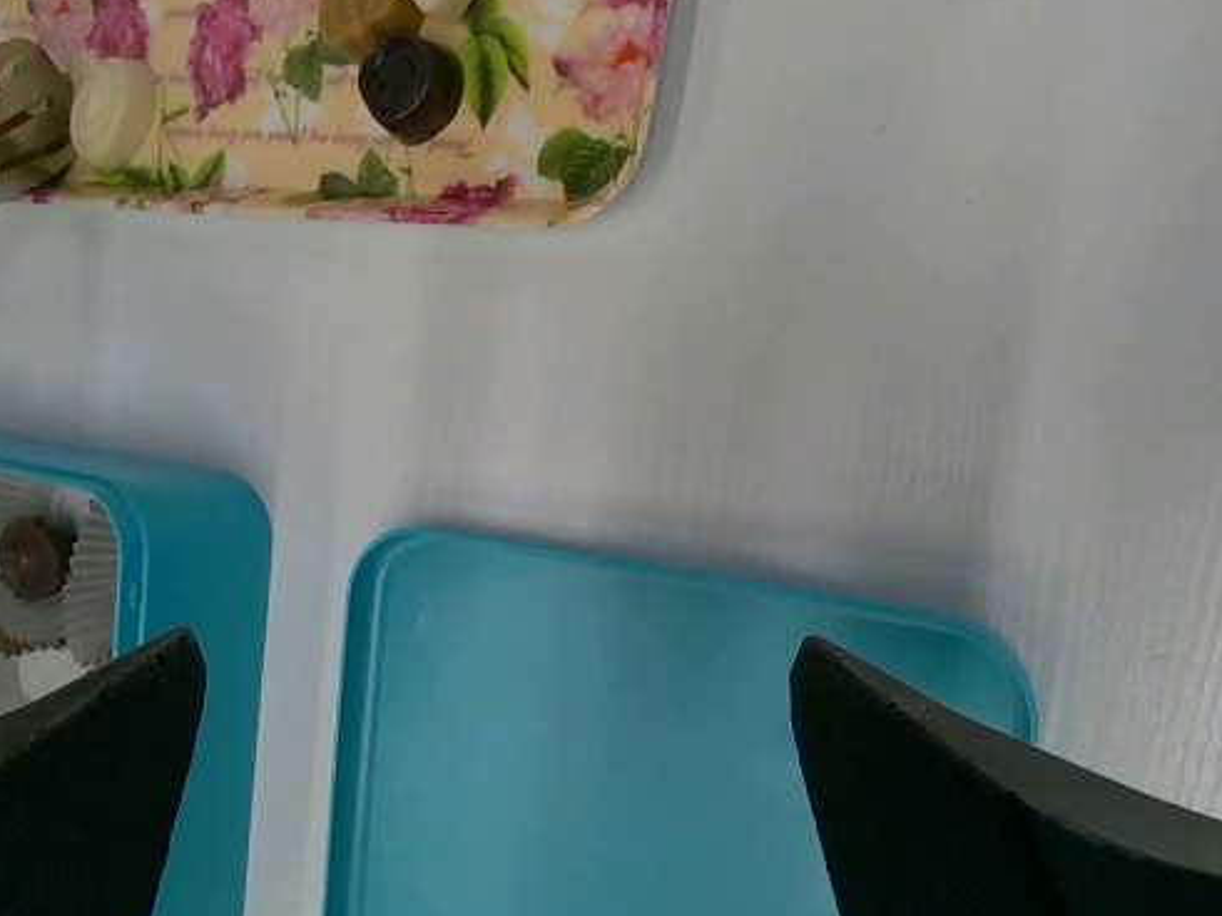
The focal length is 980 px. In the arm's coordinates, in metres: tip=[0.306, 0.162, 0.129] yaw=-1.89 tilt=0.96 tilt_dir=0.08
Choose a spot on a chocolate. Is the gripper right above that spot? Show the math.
Chocolate: at (411, 80)
Spot straight below the gripper: (721, 603)
Offset right in the picture ≈ -0.079 m
Offset up in the picture ≈ 0.140 m
Picture right, in the arm's axes = (cos(yaw), sin(yaw)) = (cos(-1.89), sin(-1.89)) = (-0.314, -0.949)
Picture up, in the arm's axes = (-sin(yaw), cos(yaw)) = (0.949, -0.314)
Move = offset right × picture right + offset up × picture up = -0.079 × (-0.314, -0.949) + 0.140 × (0.949, -0.314) = (0.158, 0.031) m
Target = tip + move = (0.306, 0.162) + (0.158, 0.031) = (0.464, 0.193) m
Distance to move = √(0.158² + 0.031²) = 0.161 m
Lined up (within 0.02 m)? 0.161 ≥ 0.02, so no
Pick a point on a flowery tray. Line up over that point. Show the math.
Flowery tray: at (272, 133)
Spot straight below the gripper: (721, 603)
Offset right in the picture ≈ -0.141 m
Offset up in the picture ≈ 0.142 m
Picture right, in the arm's axes = (cos(yaw), sin(yaw)) = (cos(-1.89), sin(-1.89)) = (-0.314, -0.949)
Picture up, in the arm's axes = (-sin(yaw), cos(yaw)) = (0.949, -0.314)
Move = offset right × picture right + offset up × picture up = -0.141 × (-0.314, -0.949) + 0.142 × (0.949, -0.314) = (0.179, 0.089) m
Target = tip + move = (0.306, 0.162) + (0.179, 0.089) = (0.485, 0.251) m
Distance to move = √(0.179² + 0.089²) = 0.200 m
Lined up before moving (within 0.02 m)? 0.200 ≥ 0.02, so no
